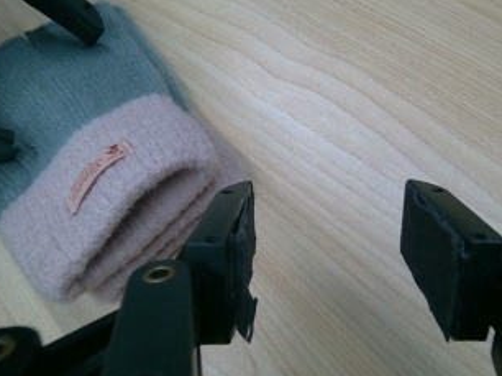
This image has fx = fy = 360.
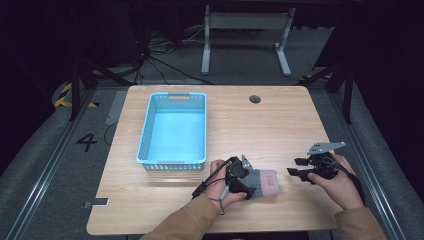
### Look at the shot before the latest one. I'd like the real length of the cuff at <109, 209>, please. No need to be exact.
Approx. 8 cm

